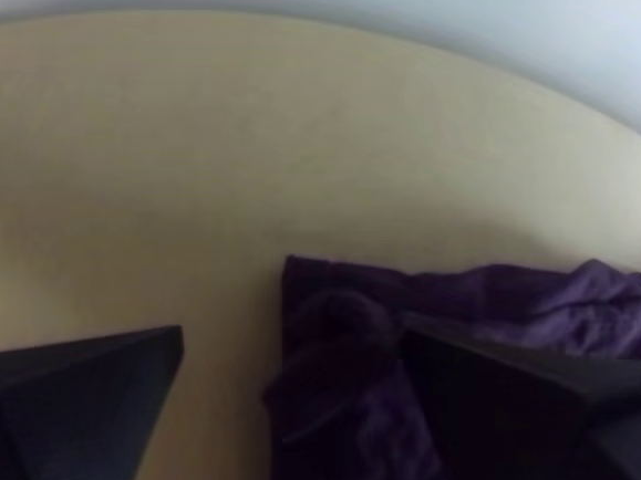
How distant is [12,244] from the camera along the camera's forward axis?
0.13 m

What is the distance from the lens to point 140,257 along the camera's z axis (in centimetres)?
14.6

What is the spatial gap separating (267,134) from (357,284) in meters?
0.09

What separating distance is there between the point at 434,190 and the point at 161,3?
0.28m

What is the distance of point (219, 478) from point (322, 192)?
132 mm

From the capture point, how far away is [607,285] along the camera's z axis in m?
0.16

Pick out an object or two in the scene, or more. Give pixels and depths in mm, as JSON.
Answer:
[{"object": "dark cloth", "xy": [517, 305], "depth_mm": 145}]

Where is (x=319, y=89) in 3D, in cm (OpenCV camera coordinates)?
(0.0, -8.0, 19.1)

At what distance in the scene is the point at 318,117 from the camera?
18.5cm

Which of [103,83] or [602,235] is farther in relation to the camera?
[602,235]

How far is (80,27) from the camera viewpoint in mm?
172

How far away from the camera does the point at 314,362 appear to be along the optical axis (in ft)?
0.39

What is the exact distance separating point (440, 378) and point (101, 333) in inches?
5.01

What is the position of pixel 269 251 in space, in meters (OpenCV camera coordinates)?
(-0.021, 0.005, 0.160)

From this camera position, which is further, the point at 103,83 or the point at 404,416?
the point at 103,83

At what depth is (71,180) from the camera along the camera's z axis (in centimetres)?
14.7

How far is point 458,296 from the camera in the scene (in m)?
0.14

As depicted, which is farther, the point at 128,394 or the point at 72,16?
the point at 72,16
